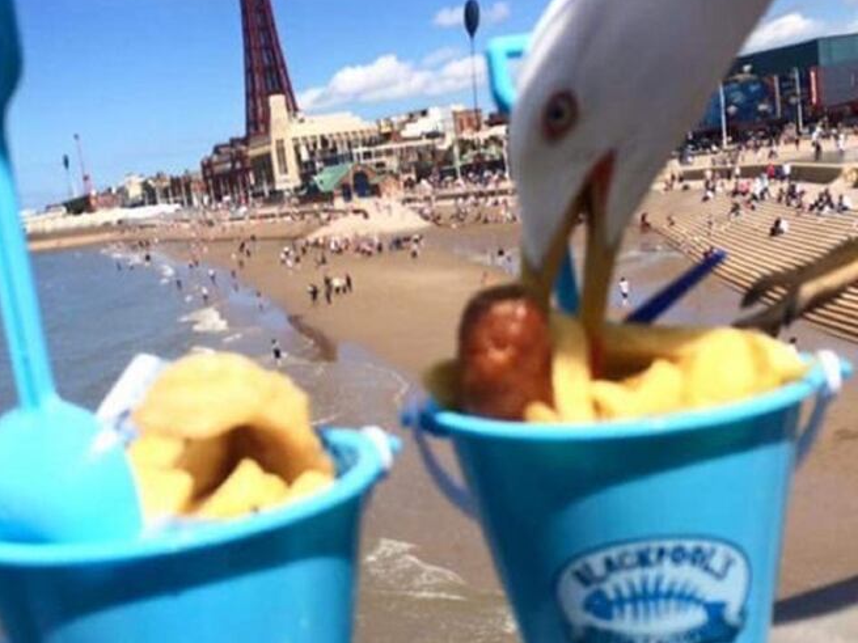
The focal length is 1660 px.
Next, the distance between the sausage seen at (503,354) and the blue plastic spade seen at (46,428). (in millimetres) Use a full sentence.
The actual distance between the sausage seen at (503,354) and the blue plastic spade seen at (46,428) is close to 166 millimetres.
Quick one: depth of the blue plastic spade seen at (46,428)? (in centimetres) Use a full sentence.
From the viewpoint of this photo, the blue plastic spade seen at (46,428) is 54.1 centimetres away.
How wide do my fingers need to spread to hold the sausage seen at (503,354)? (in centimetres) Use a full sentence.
To fit around the sausage seen at (503,354), the fingers should spread 3.3 centimetres.
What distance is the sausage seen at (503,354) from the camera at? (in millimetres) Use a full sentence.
The estimated depth of the sausage seen at (503,354) from the camera is 596 millimetres.
